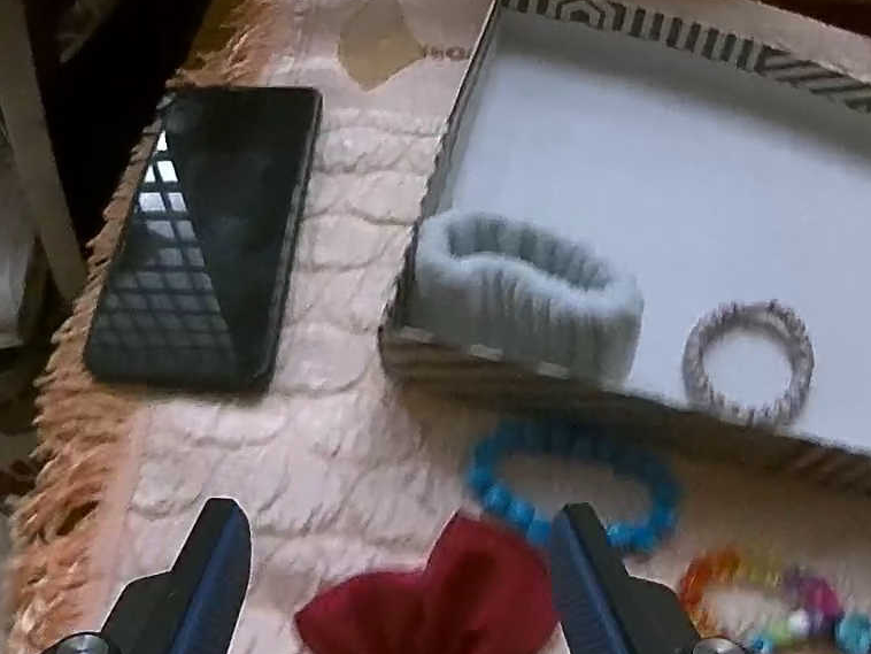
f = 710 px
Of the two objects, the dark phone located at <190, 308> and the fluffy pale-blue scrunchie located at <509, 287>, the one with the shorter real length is the fluffy pale-blue scrunchie.
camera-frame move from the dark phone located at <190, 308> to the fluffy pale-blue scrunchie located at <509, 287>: 0.11 metres to the right, 0.00 metres up and 0.04 metres back
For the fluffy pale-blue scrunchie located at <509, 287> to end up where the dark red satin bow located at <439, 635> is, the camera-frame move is 0.02 metres to the left, 0.10 metres down and 0.03 metres back.
